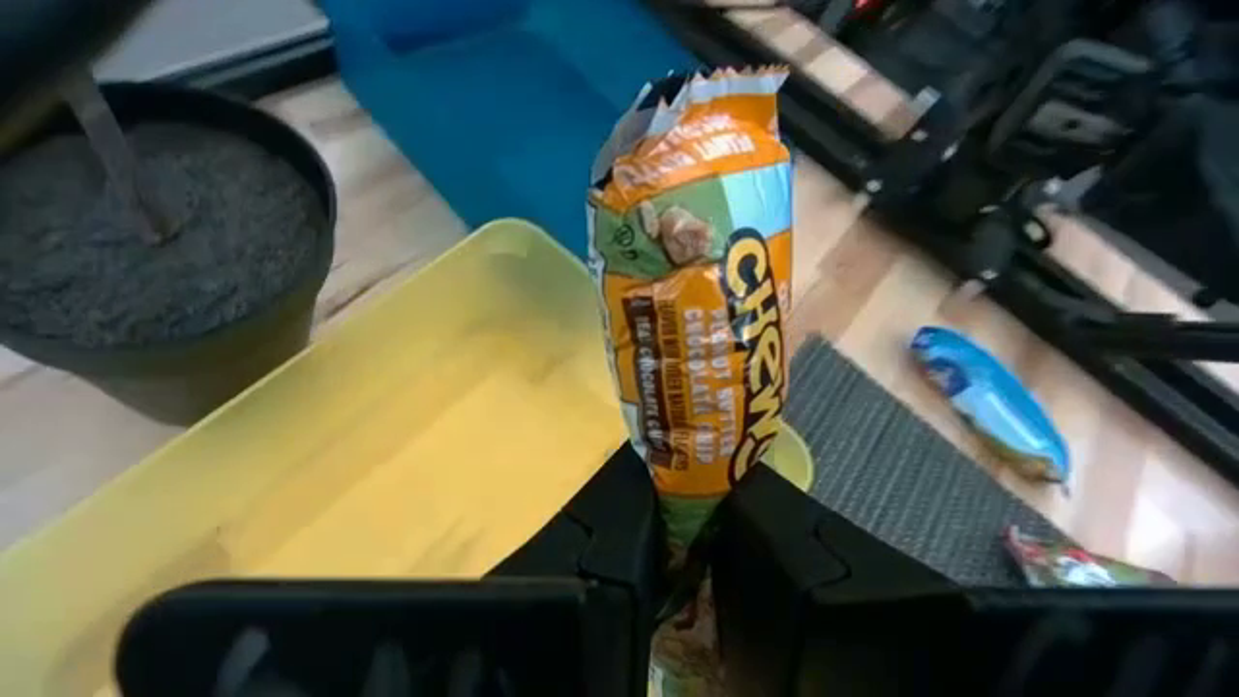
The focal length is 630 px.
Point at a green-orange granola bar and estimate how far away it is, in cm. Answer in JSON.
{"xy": [697, 291], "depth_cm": 7.5}
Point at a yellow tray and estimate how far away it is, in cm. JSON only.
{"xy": [390, 467], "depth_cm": 28.7}
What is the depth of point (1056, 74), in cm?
25.6
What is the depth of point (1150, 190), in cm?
25.7
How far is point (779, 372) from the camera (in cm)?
8.5
